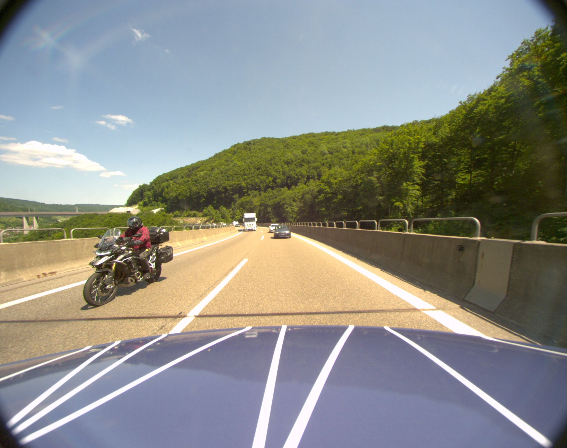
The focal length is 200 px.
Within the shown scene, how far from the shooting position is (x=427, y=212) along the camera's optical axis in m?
64.7

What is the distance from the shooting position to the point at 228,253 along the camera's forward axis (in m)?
11.6

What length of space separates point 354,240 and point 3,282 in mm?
11837

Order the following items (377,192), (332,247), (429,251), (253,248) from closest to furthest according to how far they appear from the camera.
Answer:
(429,251)
(332,247)
(253,248)
(377,192)

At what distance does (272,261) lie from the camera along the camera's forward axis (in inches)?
342

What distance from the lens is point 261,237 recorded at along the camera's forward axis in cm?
2461

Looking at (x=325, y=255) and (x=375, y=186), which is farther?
(x=375, y=186)

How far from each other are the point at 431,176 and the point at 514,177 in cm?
1733

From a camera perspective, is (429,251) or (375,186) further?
(375,186)

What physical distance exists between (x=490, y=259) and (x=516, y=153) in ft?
227

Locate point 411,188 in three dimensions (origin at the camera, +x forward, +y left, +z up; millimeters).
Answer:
(48205, -30718, 9121)

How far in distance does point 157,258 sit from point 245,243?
1173 cm

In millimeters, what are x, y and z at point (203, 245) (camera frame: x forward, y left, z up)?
(17036, 6924, -1620)

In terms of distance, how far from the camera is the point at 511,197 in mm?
40127

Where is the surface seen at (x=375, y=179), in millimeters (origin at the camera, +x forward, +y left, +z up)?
(62988, -28775, 14757)

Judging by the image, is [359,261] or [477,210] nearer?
[359,261]

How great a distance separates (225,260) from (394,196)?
174 ft

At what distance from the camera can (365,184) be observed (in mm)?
59240

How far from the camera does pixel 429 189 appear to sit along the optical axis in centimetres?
5299

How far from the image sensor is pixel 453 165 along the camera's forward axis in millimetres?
48866

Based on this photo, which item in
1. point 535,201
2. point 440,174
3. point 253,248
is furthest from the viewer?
point 440,174

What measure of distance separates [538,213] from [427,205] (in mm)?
37965

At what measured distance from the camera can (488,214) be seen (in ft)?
124
